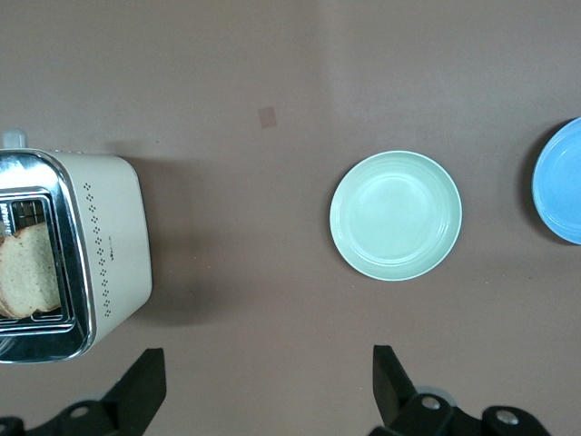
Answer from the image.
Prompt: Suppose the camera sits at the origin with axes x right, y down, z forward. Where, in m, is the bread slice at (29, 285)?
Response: (-0.294, 0.071, 0.389)

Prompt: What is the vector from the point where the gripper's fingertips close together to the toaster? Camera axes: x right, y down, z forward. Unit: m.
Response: (-0.232, -0.093, 0.244)

